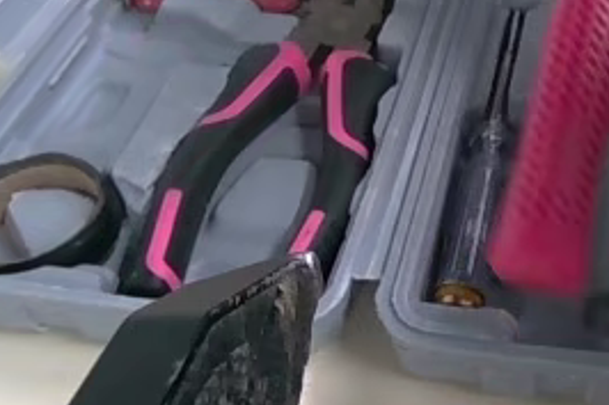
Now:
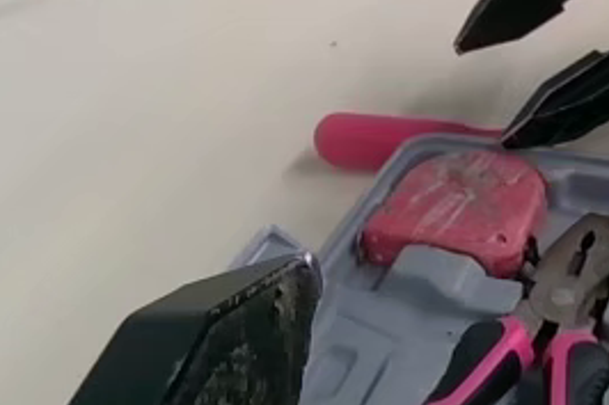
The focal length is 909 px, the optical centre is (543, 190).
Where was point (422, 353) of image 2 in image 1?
[196, 78]
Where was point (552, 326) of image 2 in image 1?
[328, 48]
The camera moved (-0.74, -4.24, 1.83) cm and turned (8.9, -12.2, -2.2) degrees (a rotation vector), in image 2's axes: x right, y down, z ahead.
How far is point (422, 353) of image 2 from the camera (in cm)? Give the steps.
In image 1: (196, 78)
Lens distortion: small
Without the rotation = (196, 78) rotated by (-8.9, 12.2, 2.2) degrees = (408, 214)
Shift in y = 214 - 353 = -139 px
Pixels from centre = 214 - 190 = 24 px
Depth = (focal length * move down - pixels from centre * move ahead) / shift = (909 * (-4.24) - 24 * 1.83) / (-139) = (-3854.16 - 43.92) / (-139) = -3898.08 / (-139) = 28.0 cm
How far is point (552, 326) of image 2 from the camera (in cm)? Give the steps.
In image 1: (328, 48)
Lens distortion: small
Without the rotation = (328, 48) rotated by (-8.9, 12.2, 2.2) degrees = (530, 188)
Shift in y = 188 - 326 = -138 px
Pixels from centre = 188 - 190 = -2 px
Depth = (focal length * move down - pixels from centre * move ahead) / shift = (909 * (-4.24) - (-2) * 1.83) / (-138) = (-3854.16 - (-3.66)) / (-138) = -3850.5 / (-138) = 27.9 cm
